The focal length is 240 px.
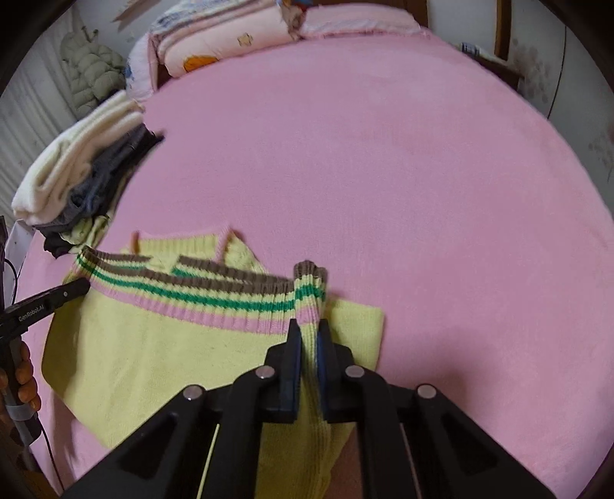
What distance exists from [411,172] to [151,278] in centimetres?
25.5

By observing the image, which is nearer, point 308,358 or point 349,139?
point 308,358

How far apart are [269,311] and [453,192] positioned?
183 mm

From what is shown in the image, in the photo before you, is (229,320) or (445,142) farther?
(445,142)

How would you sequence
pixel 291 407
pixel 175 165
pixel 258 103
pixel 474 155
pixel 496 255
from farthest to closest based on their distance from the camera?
pixel 258 103, pixel 175 165, pixel 474 155, pixel 496 255, pixel 291 407

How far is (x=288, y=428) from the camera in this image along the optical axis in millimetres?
99

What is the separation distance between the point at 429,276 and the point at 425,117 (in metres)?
0.23

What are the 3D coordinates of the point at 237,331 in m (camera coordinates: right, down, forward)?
(-0.045, 0.044, 0.141)

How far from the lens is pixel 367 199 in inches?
7.33

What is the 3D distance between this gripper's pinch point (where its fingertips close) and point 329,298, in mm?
27

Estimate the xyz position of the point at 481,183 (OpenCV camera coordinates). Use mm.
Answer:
(170, -79, 175)

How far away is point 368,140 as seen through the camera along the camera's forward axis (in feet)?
0.74

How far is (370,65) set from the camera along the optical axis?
374 mm

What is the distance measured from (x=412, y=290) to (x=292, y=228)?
10.2 cm

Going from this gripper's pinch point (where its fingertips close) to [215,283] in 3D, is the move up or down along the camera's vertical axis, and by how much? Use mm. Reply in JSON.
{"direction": "up", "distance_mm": 22}

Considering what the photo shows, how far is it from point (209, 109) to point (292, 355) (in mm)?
493

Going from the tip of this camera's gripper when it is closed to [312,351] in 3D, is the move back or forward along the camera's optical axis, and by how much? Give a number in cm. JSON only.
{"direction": "back", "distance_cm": 2.0}

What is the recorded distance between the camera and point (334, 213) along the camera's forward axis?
7.27 inches

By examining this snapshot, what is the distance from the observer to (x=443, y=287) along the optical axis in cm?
13.9

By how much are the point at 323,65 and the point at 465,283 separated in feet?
1.84

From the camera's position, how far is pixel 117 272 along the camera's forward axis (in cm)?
18.7

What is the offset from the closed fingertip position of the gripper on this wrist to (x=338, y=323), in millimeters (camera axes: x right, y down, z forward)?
(17, -1, 8)

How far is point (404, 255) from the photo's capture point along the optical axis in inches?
6.15

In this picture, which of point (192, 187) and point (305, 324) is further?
point (192, 187)

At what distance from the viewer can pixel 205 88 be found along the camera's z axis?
48.5 cm

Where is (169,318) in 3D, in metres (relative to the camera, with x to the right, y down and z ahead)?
(-0.106, 0.042, 0.153)

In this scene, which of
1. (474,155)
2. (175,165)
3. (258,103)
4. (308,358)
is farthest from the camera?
(258,103)
